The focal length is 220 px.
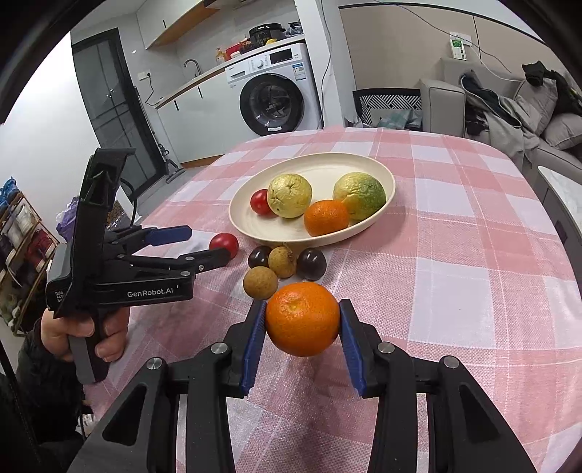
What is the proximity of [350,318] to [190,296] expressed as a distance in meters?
0.109

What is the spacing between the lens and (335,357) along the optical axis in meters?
0.137

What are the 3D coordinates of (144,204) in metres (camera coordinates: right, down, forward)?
(-1.608, -0.491, 1.833)

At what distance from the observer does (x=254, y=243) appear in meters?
0.241

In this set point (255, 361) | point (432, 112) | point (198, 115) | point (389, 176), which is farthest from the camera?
point (198, 115)

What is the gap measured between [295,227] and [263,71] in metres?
1.401

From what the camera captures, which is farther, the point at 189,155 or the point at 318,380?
the point at 189,155

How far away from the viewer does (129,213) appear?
4.165ft

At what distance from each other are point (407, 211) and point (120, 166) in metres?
0.287

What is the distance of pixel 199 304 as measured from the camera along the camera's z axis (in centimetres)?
19.4

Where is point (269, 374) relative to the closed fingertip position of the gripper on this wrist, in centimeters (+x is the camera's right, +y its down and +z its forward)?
(-2.4, 4.8, 0.7)

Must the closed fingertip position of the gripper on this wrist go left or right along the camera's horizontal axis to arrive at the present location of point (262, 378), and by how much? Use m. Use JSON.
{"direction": "left", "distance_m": 0.028}

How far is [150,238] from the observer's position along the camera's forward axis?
0.205 metres

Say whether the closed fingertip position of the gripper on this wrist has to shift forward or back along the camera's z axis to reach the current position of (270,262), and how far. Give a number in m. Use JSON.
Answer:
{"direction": "forward", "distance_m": 0.055}

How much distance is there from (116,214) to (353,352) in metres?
1.702

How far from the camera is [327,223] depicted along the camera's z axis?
18.5 centimetres

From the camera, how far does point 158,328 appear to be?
7.14 inches

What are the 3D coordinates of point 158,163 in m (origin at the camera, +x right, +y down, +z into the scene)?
(-1.606, -0.989, 1.965)

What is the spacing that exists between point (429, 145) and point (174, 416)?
1.615ft

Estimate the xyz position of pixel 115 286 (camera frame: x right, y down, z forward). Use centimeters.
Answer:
(-12.4, 2.3, 10.8)

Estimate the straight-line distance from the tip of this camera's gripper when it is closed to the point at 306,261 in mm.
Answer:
57

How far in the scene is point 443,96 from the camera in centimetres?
66.0

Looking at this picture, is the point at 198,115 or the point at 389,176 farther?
the point at 198,115

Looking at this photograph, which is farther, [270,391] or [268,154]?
[268,154]

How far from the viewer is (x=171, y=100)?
1.539 m

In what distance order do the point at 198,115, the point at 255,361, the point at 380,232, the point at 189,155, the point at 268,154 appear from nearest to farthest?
the point at 255,361, the point at 380,232, the point at 268,154, the point at 198,115, the point at 189,155

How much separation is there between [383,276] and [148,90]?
109.13 inches
